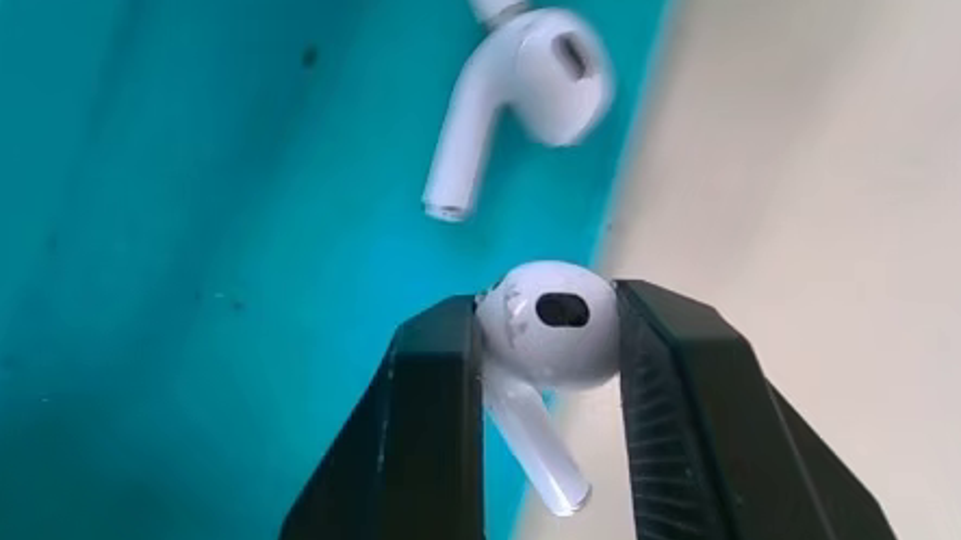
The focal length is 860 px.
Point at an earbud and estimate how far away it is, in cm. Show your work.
Location: (543, 68)
Opposite edges: (436, 152), (600, 41)
Size in the image = sqrt((600 - 436)**2 + (152 - 41)**2) = 198 px
Physical size ~ 2.9 cm
Depth = focal length * physical size / size in the image = 860 * 2.9 / 198 = 12.6 cm
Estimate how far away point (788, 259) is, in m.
0.152
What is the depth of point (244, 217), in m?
0.130
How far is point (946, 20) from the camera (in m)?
0.158
